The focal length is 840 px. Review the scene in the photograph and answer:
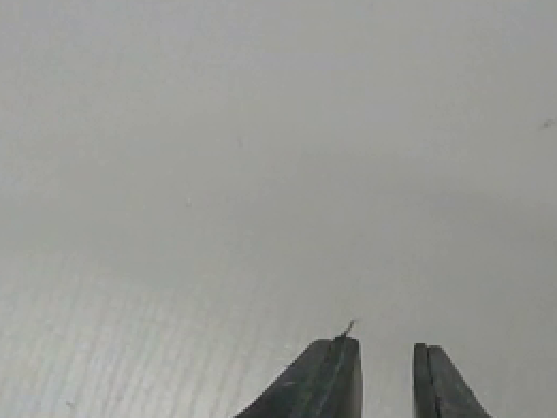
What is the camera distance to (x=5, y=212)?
24.5 cm

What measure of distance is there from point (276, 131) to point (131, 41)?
0.052m

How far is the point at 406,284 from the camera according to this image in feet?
0.797

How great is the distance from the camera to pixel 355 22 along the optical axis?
27.4 cm

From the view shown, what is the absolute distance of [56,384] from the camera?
0.749 ft

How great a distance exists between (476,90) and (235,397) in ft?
0.406

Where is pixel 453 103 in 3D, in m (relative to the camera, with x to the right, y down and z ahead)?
(0.056, -0.034, 0.266)

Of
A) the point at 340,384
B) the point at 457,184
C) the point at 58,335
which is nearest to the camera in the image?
the point at 340,384

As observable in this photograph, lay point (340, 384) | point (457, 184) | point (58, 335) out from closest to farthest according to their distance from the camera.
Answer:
point (340, 384) → point (58, 335) → point (457, 184)

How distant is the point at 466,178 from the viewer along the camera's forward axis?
257mm

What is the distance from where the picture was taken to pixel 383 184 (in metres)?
0.254

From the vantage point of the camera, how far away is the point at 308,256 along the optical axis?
0.802ft

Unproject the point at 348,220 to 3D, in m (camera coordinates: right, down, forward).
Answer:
(0.021, 0.004, 0.249)

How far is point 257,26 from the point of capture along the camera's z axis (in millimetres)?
271

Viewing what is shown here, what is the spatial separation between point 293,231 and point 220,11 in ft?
0.249

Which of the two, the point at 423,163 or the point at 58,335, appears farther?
the point at 423,163

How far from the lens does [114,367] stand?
9.09 inches

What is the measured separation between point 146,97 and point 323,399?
0.166m

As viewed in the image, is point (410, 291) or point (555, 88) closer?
point (410, 291)

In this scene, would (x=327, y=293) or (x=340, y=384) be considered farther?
(x=327, y=293)

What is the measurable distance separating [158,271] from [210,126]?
0.155ft

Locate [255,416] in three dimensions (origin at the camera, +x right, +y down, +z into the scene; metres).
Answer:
(-0.003, 0.026, 0.104)

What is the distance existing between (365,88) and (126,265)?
3.59 inches
